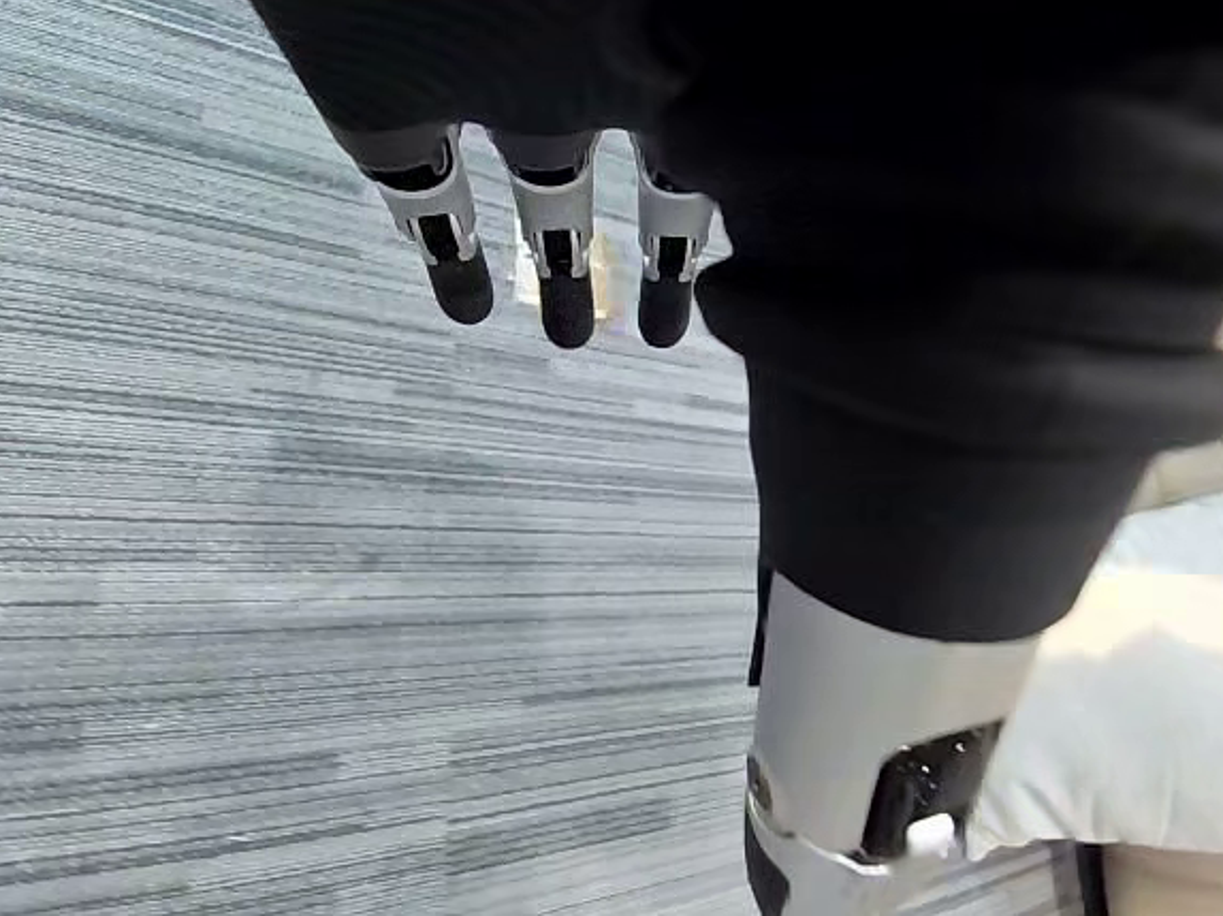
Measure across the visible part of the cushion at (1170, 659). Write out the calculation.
Real size ≈ 37.7 cm
Opposite edges: (1162, 846), (1178, 507)
Size in pixels = sqrt((1178 - 1162)^2 + (846 - 507)^2) = 339 px
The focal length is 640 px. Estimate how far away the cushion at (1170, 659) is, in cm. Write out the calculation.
Distance = focal length * real size / size in pixels = 640 * 37.7 / 339 = 71.2 cm
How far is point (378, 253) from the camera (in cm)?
55.9
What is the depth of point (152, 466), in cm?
45.5
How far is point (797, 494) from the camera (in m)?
0.065
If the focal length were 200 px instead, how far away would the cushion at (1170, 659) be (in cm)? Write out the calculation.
Distance = focal length * real size / size in pixels = 200 * 37.7 / 339 = 22.2 cm
